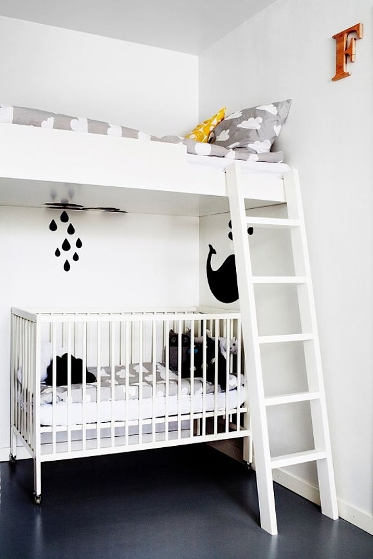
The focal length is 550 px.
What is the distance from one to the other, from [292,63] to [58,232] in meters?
1.66

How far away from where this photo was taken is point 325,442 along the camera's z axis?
2.46 metres

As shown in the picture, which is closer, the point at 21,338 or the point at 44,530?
the point at 44,530

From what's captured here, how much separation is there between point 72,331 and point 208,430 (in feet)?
3.52

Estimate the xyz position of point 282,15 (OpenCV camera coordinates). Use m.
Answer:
(0.50, -1.37, 2.85)

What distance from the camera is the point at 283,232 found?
2881 millimetres

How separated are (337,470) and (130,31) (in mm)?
2713

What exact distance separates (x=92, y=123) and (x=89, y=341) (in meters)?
1.52

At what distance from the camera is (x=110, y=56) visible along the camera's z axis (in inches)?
136

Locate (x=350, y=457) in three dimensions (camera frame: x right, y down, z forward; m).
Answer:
(0.73, 0.80, 2.45)

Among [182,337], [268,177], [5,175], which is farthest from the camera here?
[182,337]

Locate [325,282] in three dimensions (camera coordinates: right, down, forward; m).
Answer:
(0.65, 0.01, 2.58)

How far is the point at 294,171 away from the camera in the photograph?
2.67 m

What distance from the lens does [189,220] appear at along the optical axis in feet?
12.2

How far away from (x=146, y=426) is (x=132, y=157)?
176 cm

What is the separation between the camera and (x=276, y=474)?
9.60 feet

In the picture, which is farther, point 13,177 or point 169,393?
point 169,393

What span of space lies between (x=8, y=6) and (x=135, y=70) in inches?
33.4

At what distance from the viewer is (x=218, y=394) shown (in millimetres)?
2910

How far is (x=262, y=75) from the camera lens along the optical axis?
301 cm

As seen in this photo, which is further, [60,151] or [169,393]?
[169,393]

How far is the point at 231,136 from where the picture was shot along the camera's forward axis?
9.42 ft

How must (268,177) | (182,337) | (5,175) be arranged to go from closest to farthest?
(5,175) < (268,177) < (182,337)
